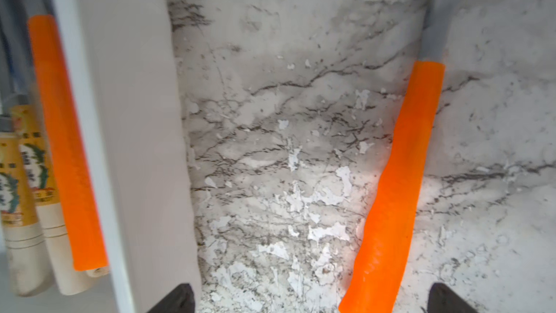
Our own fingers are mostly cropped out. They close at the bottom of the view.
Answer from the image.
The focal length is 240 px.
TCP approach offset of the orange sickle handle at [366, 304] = 3.1 cm
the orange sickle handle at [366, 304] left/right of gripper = right
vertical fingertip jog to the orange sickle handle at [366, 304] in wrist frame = down: 4.8 cm
